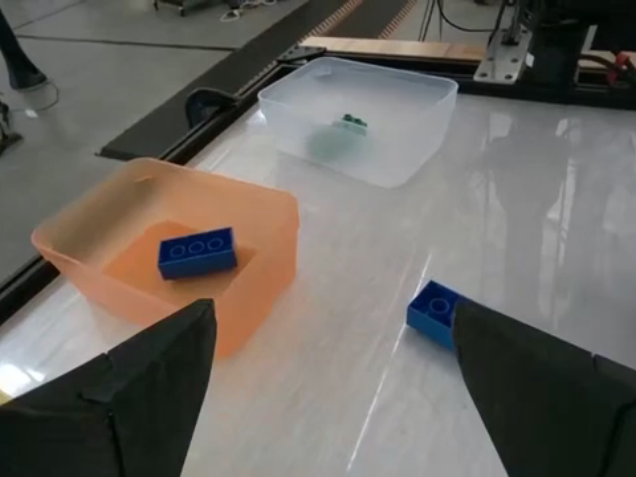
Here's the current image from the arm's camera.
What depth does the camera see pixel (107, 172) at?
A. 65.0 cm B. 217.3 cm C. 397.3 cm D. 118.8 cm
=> B. 217.3 cm
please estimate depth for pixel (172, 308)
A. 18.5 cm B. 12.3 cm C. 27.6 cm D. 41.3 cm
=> C. 27.6 cm
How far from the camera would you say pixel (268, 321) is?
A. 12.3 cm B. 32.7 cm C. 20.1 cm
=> B. 32.7 cm
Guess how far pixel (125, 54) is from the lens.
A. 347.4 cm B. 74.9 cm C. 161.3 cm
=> A. 347.4 cm
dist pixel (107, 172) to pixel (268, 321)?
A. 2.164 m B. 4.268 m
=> A. 2.164 m
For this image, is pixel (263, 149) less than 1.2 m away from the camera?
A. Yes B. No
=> A. Yes
